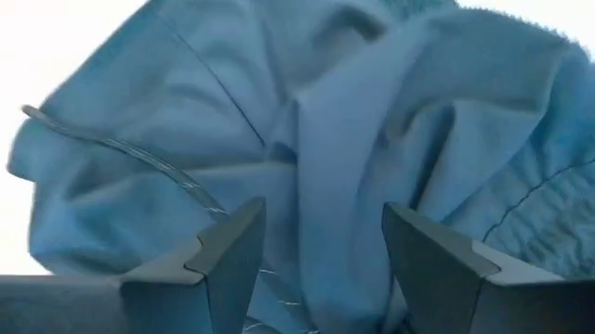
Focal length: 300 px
- wrist view, how much up or down to line the jaws with the fabric at pixel x=325, y=107? In cm, please. Tell me briefly.
- A correction of 2.8 centimeters up.
- How much more must the gripper move forward for its fingers to be level with the fabric at pixel x=325, y=107? In cm, please. Tell me briefly.
- 7.5 centimeters from the fingertips.
